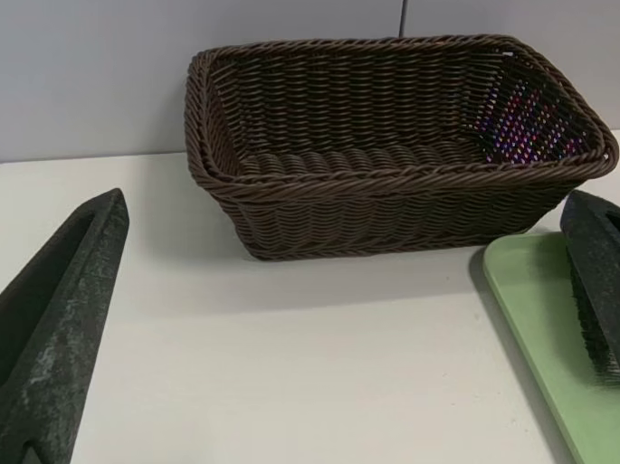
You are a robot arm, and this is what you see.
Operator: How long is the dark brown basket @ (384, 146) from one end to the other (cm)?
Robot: about 29.4 cm
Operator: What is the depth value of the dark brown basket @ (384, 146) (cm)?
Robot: about 55.6 cm
